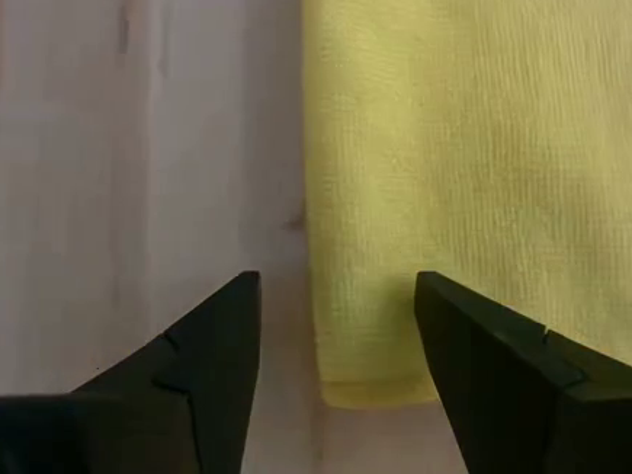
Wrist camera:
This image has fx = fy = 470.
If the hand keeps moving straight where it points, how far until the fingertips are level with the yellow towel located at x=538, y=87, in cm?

3.1 centimeters

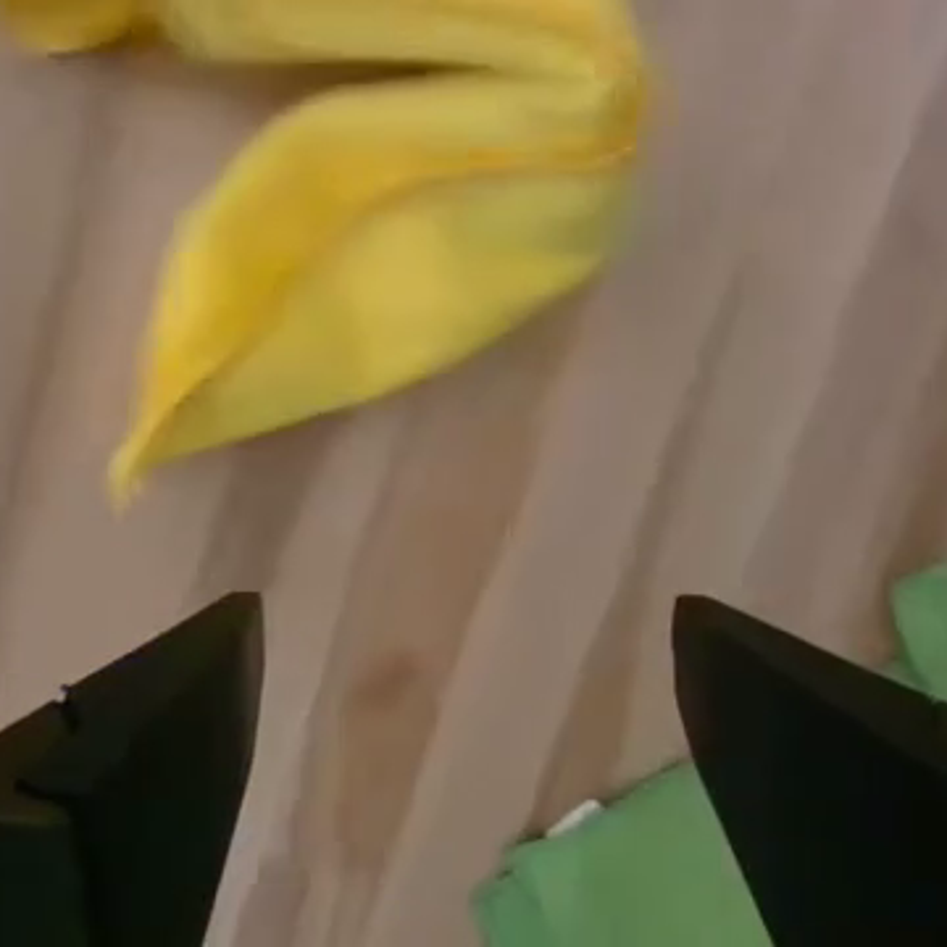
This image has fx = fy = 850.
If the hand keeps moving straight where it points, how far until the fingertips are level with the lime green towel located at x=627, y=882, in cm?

13.3 centimeters

